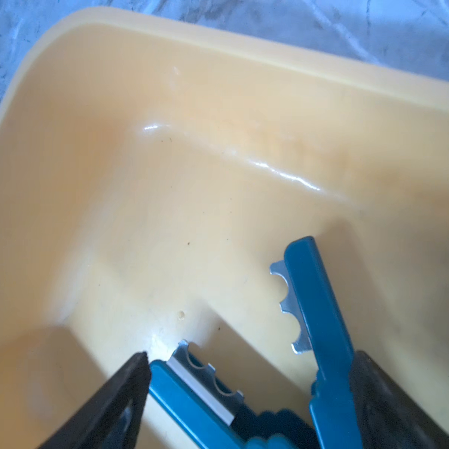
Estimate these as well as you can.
Q: How long is a straight line from the fingertips to the shallow yellow plastic storage box seen at 179,145?
A: About 13.3 centimeters
